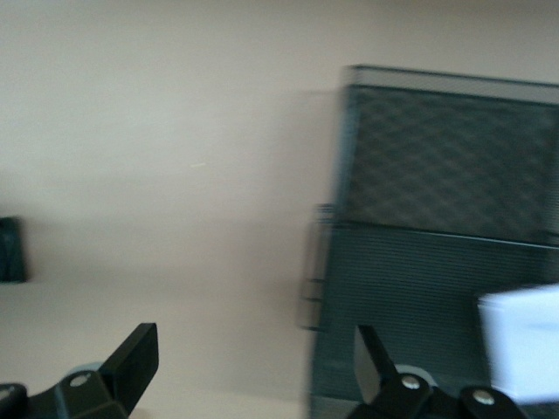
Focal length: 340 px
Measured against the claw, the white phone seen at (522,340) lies right.
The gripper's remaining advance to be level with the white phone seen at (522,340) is 78 mm.
